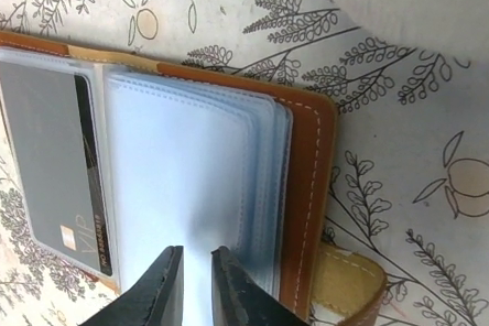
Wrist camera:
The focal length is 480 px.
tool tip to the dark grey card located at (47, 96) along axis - 6 cm.
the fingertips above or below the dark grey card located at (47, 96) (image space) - Below.
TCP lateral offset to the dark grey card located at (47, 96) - Left by 6 cm.
